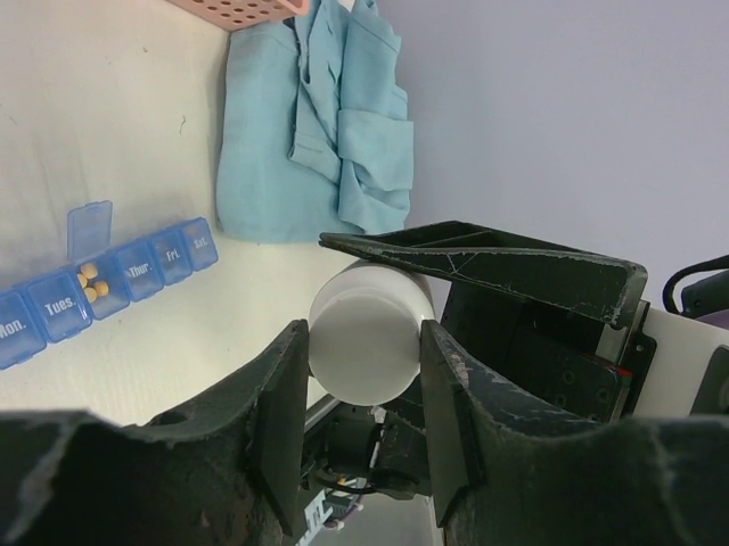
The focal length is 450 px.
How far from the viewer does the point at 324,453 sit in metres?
0.500

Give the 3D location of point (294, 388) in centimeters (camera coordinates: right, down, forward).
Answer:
(-1.8, 2.8, 10.6)

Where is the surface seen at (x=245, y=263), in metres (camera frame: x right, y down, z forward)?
(-0.121, -0.008, 0.428)

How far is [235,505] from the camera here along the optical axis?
0.210 feet

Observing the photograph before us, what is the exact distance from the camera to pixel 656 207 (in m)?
0.572

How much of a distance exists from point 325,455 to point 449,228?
0.373 meters

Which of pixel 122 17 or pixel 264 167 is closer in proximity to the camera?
pixel 122 17

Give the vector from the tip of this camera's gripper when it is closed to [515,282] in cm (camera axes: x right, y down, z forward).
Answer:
(5.6, -1.5, 1.6)

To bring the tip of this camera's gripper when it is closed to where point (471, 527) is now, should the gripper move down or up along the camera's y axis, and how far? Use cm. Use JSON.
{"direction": "down", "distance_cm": 2.4}

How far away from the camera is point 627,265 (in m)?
0.144

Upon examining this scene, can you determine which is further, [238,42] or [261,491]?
[238,42]

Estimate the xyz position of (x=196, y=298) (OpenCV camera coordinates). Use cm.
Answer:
(-14.8, 2.2, 37.5)

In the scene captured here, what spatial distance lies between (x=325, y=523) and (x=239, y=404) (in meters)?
0.520

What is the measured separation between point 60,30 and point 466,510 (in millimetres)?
364

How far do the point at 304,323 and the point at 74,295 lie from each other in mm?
204

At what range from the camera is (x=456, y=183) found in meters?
0.689

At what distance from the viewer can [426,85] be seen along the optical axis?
681 millimetres

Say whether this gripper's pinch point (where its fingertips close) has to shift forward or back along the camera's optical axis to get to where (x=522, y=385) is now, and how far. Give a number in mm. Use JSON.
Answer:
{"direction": "forward", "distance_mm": 36}

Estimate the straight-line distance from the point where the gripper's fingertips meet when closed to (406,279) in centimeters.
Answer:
2.5

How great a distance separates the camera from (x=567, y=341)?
17.7 cm

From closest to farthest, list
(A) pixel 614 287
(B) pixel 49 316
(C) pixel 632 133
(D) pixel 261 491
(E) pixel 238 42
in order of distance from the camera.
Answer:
(D) pixel 261 491
(A) pixel 614 287
(B) pixel 49 316
(E) pixel 238 42
(C) pixel 632 133

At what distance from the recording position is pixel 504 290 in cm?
16.8

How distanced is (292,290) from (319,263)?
6.2 centimetres

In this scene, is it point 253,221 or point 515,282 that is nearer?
point 515,282

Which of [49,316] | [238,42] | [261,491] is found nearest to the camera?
[261,491]

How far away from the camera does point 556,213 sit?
0.631 metres

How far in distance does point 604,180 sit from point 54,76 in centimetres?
60.5
